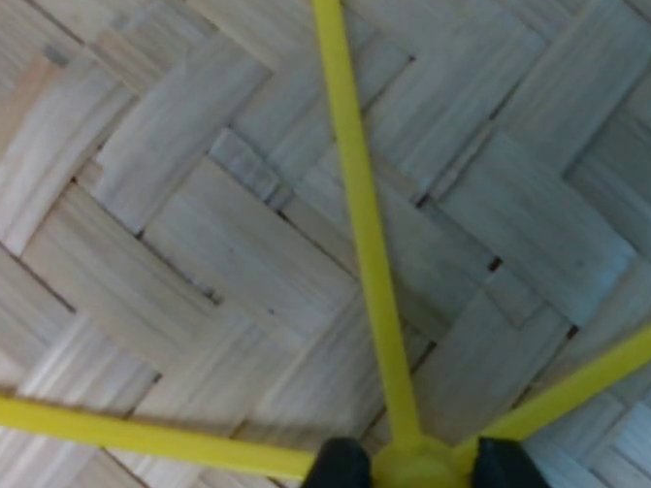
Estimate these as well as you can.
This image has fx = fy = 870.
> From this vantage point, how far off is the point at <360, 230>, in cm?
I'd estimate 13.7 centimeters.
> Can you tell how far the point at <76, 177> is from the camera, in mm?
Depth: 142 millimeters.
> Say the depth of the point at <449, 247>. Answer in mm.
138 millimeters from the camera.
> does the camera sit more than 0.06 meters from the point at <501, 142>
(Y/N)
Y
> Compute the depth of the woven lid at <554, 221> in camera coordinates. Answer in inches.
Approximately 5.4 inches.
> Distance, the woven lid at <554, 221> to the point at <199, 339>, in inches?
My estimate is 2.3 inches.
